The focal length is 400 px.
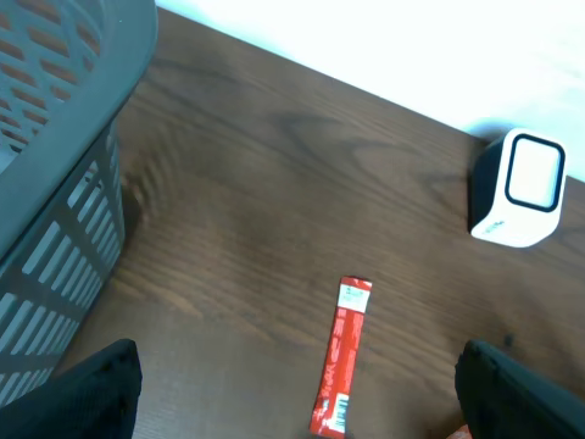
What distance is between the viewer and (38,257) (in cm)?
21.2

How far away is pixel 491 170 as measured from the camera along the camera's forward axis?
47.3 cm

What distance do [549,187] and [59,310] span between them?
1.668 ft

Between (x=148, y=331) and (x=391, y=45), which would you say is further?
(x=391, y=45)

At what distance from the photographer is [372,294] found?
0.44 metres

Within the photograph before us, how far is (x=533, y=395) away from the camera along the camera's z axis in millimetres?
66

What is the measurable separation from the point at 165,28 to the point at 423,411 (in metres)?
0.55

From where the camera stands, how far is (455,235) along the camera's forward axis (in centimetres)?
49.0

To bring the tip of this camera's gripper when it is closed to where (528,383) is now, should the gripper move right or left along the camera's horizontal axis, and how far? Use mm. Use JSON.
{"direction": "right", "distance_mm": 42}

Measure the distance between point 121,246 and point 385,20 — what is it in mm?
378

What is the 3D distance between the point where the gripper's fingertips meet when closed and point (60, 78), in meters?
0.24

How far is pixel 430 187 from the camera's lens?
1.672 feet

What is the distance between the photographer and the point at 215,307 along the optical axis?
0.40 metres

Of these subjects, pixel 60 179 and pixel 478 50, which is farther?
pixel 478 50

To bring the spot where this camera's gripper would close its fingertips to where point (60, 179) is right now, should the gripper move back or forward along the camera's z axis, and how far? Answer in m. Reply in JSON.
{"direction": "forward", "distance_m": 0.037}

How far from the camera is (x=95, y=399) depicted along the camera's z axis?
75 mm

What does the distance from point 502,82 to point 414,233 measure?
213 mm

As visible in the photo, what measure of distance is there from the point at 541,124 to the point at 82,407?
59.7 centimetres

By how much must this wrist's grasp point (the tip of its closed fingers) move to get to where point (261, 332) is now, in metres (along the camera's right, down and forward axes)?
(-0.031, 0.079, 0.302)

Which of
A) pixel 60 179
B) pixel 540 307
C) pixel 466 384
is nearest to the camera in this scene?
pixel 466 384

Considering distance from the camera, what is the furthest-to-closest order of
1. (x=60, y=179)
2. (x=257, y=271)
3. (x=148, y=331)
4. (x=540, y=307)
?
(x=540, y=307), (x=257, y=271), (x=148, y=331), (x=60, y=179)

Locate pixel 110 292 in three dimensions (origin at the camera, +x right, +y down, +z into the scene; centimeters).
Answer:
(-17.4, 6.9, 38.0)

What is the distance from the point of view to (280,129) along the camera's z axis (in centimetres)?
49.0

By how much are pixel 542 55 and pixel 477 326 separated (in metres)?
0.31

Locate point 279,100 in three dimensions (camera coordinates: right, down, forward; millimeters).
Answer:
(-16, -152, 506)

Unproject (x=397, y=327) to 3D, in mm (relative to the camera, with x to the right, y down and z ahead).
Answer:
(115, 118, 431)

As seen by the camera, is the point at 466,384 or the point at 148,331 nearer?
the point at 466,384
